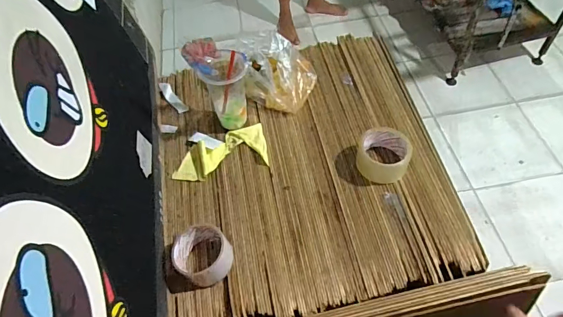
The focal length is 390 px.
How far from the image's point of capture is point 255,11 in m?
2.460

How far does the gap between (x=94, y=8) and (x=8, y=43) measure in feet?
0.905

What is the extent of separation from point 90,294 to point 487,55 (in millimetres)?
2158

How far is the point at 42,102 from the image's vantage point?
450mm

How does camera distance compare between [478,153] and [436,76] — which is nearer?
[478,153]

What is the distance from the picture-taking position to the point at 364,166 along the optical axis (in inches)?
28.33

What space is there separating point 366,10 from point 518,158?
120.9 cm

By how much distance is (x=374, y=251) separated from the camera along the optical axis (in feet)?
2.082

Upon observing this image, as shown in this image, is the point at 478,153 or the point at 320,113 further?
the point at 478,153

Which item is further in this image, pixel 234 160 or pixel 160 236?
pixel 234 160

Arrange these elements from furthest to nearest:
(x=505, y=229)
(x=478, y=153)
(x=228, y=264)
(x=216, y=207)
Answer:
(x=478, y=153) → (x=505, y=229) → (x=216, y=207) → (x=228, y=264)

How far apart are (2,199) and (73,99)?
0.203m

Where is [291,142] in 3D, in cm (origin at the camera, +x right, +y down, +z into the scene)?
(2.0, -3.1, 77.4)

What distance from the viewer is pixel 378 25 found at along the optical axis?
92.13 inches

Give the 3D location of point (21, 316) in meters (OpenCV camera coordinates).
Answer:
(-0.222, 0.134, 0.334)

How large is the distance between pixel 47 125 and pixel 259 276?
14.42 inches

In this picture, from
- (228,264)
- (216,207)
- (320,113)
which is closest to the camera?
(228,264)

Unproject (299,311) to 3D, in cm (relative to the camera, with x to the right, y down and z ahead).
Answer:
(2.7, 23.0, 58.8)

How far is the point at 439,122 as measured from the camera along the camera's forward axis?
177.7 centimetres

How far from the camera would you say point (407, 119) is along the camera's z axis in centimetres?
79.4

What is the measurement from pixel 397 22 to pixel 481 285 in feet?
6.575

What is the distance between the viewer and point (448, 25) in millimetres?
1880

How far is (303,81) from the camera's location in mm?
831
